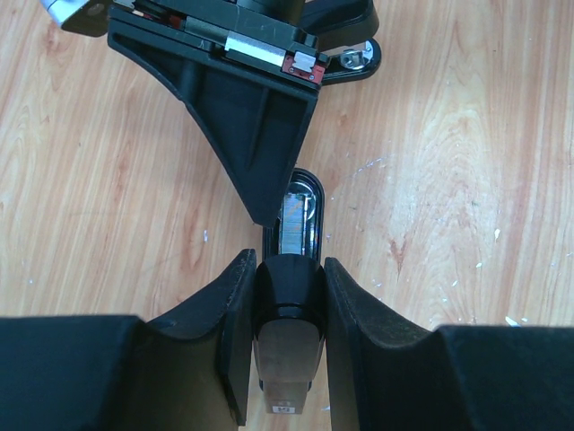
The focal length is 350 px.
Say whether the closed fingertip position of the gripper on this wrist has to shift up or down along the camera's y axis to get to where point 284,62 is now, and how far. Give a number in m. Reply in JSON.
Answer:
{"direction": "up", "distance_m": 0.089}

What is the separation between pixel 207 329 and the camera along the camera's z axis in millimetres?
71

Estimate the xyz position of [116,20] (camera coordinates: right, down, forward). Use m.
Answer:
(-0.077, -0.087, 0.152)

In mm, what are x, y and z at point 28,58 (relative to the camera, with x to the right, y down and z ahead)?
(-259, -156, 339)

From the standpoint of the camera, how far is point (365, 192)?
0.267 m

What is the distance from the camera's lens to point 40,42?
0.340 metres

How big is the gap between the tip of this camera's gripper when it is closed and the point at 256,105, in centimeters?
7.9

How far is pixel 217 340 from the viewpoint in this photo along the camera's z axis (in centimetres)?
6.7

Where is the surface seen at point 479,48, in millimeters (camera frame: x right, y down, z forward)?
(145, -132, 269)

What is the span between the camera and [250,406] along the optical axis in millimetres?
257

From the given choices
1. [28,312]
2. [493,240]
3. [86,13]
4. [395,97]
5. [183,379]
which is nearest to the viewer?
[183,379]

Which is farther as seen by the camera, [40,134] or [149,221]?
[40,134]

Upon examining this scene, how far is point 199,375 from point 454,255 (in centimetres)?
23.4

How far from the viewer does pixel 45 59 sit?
0.336m

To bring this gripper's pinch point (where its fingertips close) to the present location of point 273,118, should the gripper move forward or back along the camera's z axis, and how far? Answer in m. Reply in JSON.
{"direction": "forward", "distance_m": 0.024}

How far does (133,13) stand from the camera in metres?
0.151

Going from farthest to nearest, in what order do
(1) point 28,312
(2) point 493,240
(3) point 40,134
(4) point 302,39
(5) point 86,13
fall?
(3) point 40,134, (1) point 28,312, (2) point 493,240, (5) point 86,13, (4) point 302,39

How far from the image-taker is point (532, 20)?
26.6 cm

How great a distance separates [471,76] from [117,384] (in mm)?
306

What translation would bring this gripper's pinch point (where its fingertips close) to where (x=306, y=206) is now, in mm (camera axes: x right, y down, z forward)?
(8, -25, 36)

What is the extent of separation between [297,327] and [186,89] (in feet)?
0.394

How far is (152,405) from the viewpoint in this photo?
4.6 centimetres

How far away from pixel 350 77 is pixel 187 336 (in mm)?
261

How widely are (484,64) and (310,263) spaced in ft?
0.782

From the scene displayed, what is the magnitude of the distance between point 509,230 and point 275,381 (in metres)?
0.198

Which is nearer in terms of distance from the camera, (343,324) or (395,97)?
(343,324)

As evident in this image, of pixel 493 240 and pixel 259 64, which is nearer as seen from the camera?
pixel 259 64
